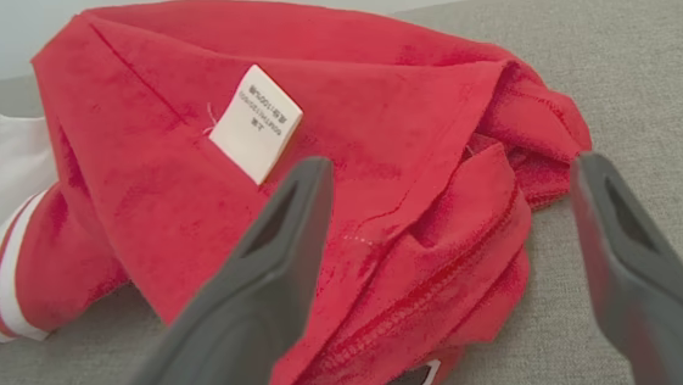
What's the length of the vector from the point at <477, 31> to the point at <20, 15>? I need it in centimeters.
In the real scene, the point at <477, 31> and the point at <20, 15> are separated by 60.7 cm, point to point.

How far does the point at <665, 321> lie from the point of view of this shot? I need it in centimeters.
By my estimate, the point at <665, 321> is 7.0 cm from the camera.

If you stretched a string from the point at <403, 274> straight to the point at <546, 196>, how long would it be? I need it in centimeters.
The direct distance between the point at <403, 274> and the point at <546, 196> works out to 9.0 cm.

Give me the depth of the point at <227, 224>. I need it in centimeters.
The point at <227, 224> has a depth from the camera of 20.8 cm.

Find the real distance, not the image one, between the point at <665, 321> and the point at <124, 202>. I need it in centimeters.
The segment joining the point at <665, 321> and the point at <124, 202> has a length of 17.8 cm.

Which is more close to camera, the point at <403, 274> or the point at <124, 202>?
In the depth comparison of the point at <403, 274> and the point at <124, 202>, the closer one is the point at <403, 274>.

